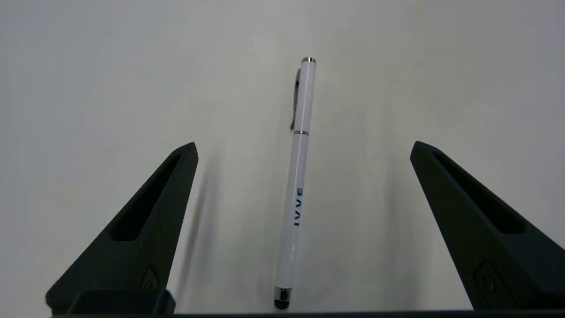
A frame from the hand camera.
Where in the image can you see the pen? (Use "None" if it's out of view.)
(297,185)
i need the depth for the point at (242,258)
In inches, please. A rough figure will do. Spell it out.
Six inches
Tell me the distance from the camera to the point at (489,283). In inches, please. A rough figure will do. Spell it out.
Three inches
